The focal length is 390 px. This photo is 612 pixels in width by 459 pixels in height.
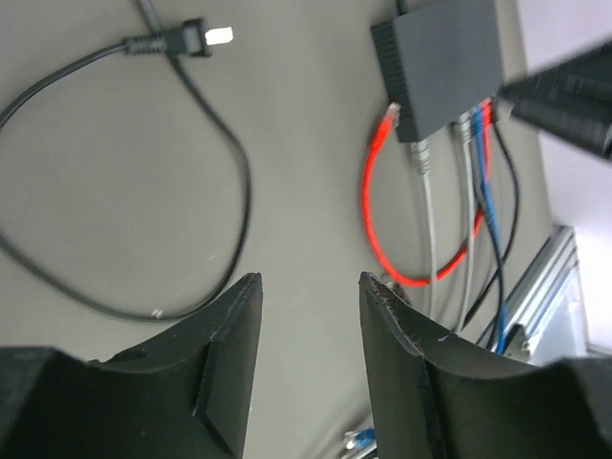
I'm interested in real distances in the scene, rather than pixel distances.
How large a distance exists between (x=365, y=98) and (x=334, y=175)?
72mm

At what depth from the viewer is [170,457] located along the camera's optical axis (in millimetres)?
66

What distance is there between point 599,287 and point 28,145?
32.11 inches

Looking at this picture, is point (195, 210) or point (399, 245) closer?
point (195, 210)

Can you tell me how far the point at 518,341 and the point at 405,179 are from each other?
0.336 meters

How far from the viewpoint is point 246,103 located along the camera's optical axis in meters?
0.259

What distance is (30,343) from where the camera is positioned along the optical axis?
0.654 feet

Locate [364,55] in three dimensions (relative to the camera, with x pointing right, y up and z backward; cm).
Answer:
(4.7, 14.1, -31.9)

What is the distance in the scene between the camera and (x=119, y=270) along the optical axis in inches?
8.74

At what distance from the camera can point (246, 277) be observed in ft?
0.459

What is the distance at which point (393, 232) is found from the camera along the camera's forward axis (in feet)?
1.198

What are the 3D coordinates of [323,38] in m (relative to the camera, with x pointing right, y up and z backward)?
(0.012, 0.141, -0.292)

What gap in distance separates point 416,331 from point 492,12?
41.8 cm

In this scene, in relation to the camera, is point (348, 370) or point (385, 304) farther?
point (348, 370)

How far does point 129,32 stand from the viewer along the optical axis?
0.694 feet

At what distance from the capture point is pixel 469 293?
1.528 feet

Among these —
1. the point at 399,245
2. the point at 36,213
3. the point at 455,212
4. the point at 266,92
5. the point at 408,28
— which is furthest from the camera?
the point at 455,212

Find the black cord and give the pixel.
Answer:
(51,79)
